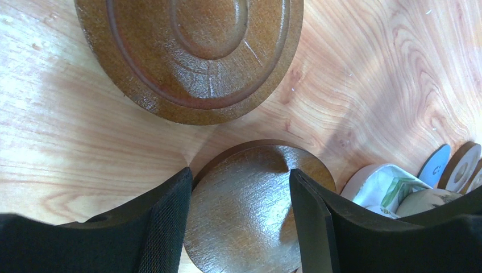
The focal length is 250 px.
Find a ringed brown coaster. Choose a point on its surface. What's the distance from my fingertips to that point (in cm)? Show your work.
Where the fingertips would meet: at (244, 169), depth: about 14.9 cm
Ringed brown coaster: at (195, 55), depth: about 12.0 cm
Forward = object depth - fingertip depth = 12.0 - 14.9 = -2.9 cm
Right of the fingertips: about -2.4 cm
Down from the fingertips: about -5.9 cm
Straight-line distance = sqrt(forward^2 + right^2 + down^2) = sqrt((-2.9)^2 + (-2.4)^2 + (-5.9)^2) = 7.0 cm
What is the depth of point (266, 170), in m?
0.155
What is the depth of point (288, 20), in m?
0.136
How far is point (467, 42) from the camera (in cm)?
27.6
